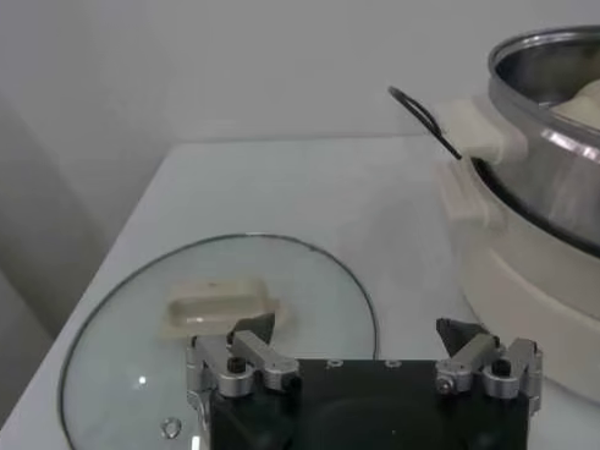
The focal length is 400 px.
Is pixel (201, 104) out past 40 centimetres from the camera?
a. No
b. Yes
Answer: b. Yes
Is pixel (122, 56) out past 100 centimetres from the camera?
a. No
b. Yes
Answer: a. No
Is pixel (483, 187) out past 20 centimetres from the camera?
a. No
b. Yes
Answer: b. Yes
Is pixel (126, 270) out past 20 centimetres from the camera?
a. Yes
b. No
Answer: a. Yes
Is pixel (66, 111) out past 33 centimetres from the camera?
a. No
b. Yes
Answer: b. Yes
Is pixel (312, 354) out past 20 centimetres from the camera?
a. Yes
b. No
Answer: a. Yes
